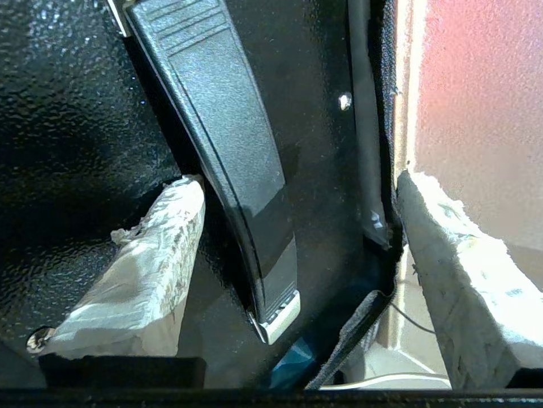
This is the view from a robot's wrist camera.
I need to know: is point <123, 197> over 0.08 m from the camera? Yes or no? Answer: yes
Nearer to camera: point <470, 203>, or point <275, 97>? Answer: point <275, 97>
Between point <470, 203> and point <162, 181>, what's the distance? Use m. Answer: 0.405 m
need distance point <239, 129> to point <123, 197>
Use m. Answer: 0.049 m
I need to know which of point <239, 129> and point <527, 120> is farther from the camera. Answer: point <527, 120>
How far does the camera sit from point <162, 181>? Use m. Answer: 0.134 m
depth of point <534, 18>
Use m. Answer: 0.300 m
